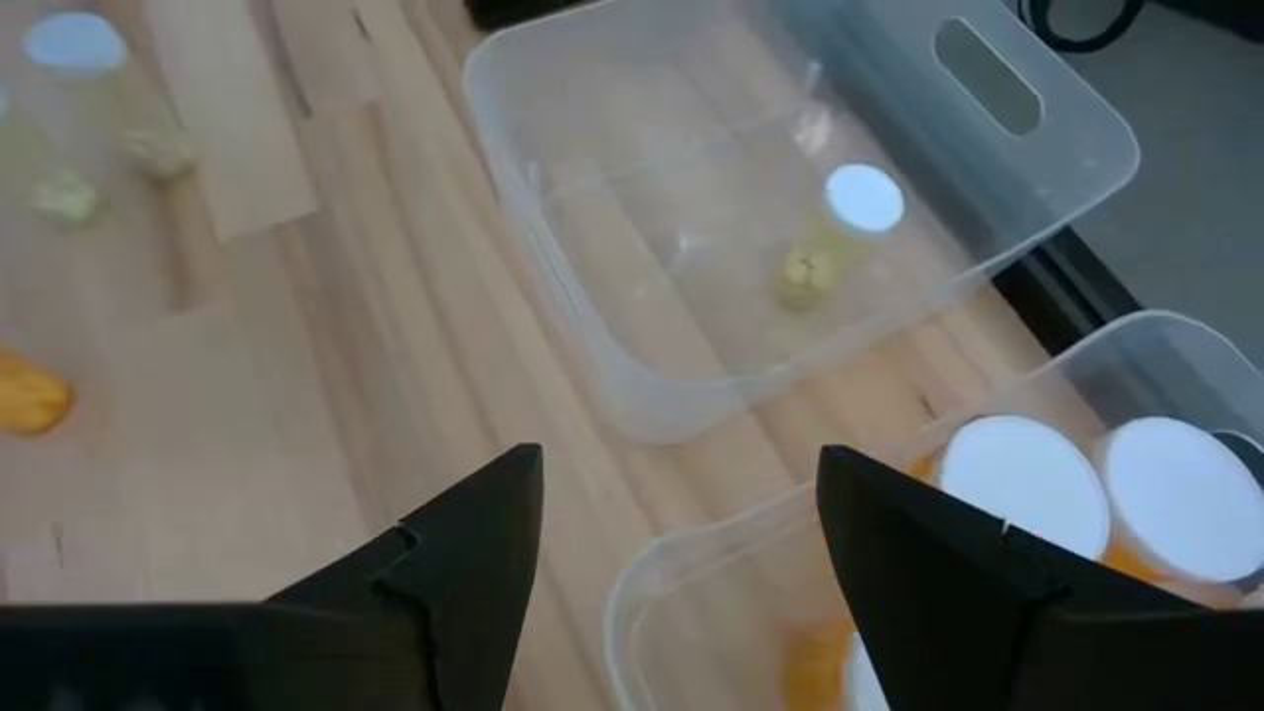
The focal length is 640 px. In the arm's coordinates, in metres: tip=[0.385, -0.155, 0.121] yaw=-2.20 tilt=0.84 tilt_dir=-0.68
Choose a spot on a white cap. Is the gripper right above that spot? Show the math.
White cap: pixel (1187, 496)
Spot straight below the gripper: (638, 580)
Error right in the picture: about 0.144 m
Error up in the picture: about 0.013 m
Picture right, in the arm's axes = (cos(yaw), sin(yaw)) = (cos(-2.20), sin(-2.20)) = (-0.589, -0.808)
Picture up, in the arm's axes = (-sin(yaw), cos(yaw)) = (0.808, -0.589)
Move = error right * picture right + error up * picture up = 0.144 * (-0.589, -0.808) + 0.013 * (0.808, -0.589) = (-0.074, -0.124) m
Goal = tip + move = (0.385, -0.155) + (-0.074, -0.124) = (0.311, -0.279) m
Distance to move = sqrt((-0.074)^2 + (-0.124)^2) = 0.144 m
Lined up (within 0.02 m)? 0.144 >= 0.02, so no
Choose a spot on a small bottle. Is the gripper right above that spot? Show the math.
Small bottle: pixel (76, 48)
Spot straight below the gripper: (638, 580)
Error right in the picture: about -0.197 m
Error up in the picture: about 0.161 m
Picture right, in the arm's axes = (cos(yaw), sin(yaw)) = (cos(-2.20), sin(-2.20)) = (-0.589, -0.808)
Picture up, in the arm's axes = (-sin(yaw), cos(yaw)) = (0.808, -0.589)
Move = error right * picture right + error up * picture up = -0.197 * (-0.589, -0.808) + 0.161 * (0.808, -0.589) = (0.246, 0.064) m
Goal = tip + move = (0.385, -0.155) + (0.246, 0.064) = (0.631, -0.091) m
Distance to move = sqrt(0.246^2 + 0.064^2) = 0.254 m
Lined up (within 0.02 m)? 0.254 >= 0.02, so no
